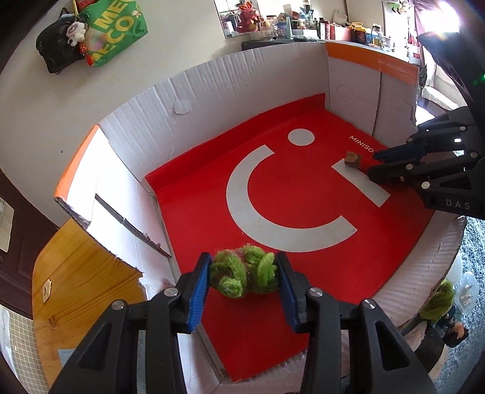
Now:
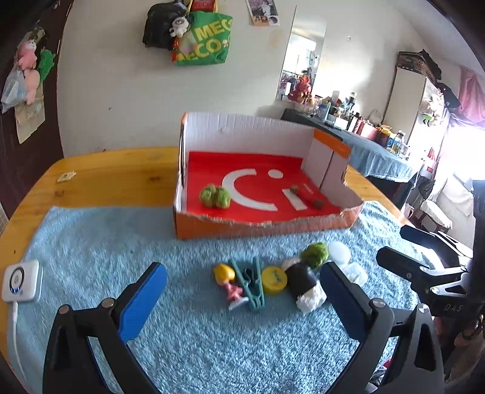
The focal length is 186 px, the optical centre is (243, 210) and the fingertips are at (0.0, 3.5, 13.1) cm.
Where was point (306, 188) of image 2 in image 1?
[361, 146]
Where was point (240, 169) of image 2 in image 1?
[243, 158]
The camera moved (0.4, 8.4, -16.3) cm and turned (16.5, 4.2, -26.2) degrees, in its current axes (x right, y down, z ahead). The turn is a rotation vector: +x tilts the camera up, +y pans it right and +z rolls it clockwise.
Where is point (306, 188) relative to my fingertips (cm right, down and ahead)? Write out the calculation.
In image 1: (361, 146)
Lens distortion: significant, but it mostly cancels in the depth
Corrected for the turn = (361, 146) rotated by (-16.5, -4.2, 26.2) degrees = (345, 253)
Parallax in y = 253 - 188 = 65 px
Pixels from centre = 253 - 210 = 43 px
Depth = (focal length × move down - pixels from centre × move ahead) / parallax = (186 × 8.4 - 43 × (-16.3)) / 65 = (1562.4 - (-700.9)) / 65 = 2263.3 / 65 = 34.8 cm
Right of the camera ≈ 12.4 cm
Down from the camera ≈ -4.2 cm
From the fingertips = (right, down, depth) - fingertips = (12.4, -4.2, 34.8) - (0.0, 3.5, 13.1) = (12.4, -7.7, 21.7) cm
Between the fingers? no
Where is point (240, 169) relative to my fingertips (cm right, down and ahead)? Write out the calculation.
In image 1: (243, 158)
Lens distortion: small
Corrected for the turn = (243, 158) rotated by (-16.5, -4.2, 26.2) degrees = (240, 213)
Parallax in y = 213 - 169 = 44 px
Pixels from centre = 213 - 210 = 3 px
Depth = (focal length × move down - pixels from centre × move ahead) / parallax = (186 × 8.4 - 3 × (-16.3)) / 44 = (1562.4 - (-48.9)) / 44 = 1611.3 / 44 = 36.6 cm
Right of the camera ≈ -0.6 cm
Down from the camera ≈ -8.3 cm
From the fingertips = (right, down, depth) - fingertips = (-0.6, -8.3, 36.6) - (0.0, 3.5, 13.1) = (-0.6, -11.8, 23.5) cm
Between the fingers? no
